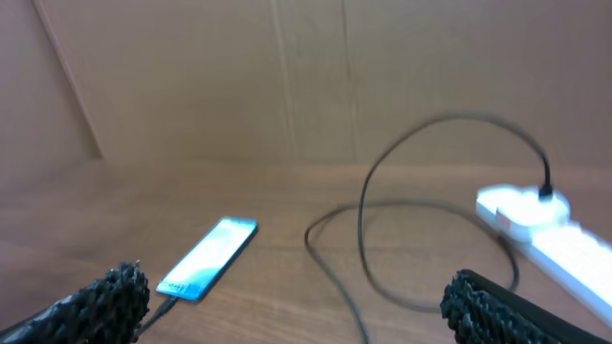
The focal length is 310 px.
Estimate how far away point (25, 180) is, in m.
0.856
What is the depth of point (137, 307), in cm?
8.9
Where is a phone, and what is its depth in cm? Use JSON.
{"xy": [189, 281], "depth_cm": 40.8}
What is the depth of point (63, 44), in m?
0.840
